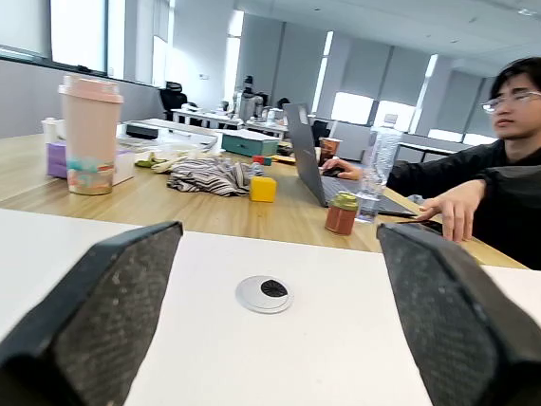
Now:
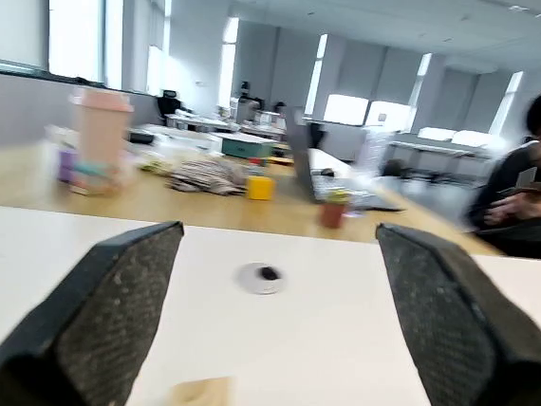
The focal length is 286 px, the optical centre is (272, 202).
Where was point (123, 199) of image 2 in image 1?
[119, 199]
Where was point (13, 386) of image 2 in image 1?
on the gripper
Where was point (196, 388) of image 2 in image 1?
out of view
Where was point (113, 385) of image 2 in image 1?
on the gripper
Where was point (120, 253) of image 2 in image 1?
on the gripper
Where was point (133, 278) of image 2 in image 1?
on the gripper
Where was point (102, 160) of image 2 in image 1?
[97, 156]
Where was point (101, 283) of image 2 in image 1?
on the gripper
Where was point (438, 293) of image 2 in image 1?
on the gripper
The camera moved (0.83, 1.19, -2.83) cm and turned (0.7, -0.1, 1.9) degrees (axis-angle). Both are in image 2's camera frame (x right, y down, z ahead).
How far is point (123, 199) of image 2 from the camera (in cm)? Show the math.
Same point in image 1: (119, 199)
Lens distortion: small
Without the rotation = (119, 199) rotated by (-0.7, 0.1, -1.9) degrees = (120, 208)
Shift in y = 208 - 199 = 9 px, too small to triangulate
Depth by eye ≈ 48.9 cm
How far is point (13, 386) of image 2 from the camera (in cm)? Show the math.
Same point in image 1: it moves with the camera, so can't triangulate
Depth by eye ≈ 4.4 cm
